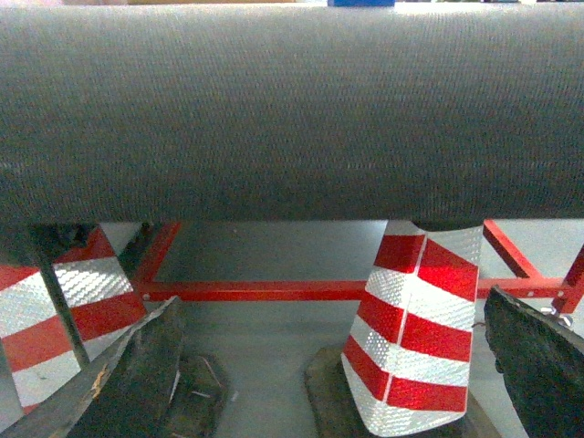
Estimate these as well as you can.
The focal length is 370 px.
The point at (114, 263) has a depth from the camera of 58 cm.
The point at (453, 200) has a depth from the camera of 15 cm.
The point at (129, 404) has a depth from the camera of 7 cm.
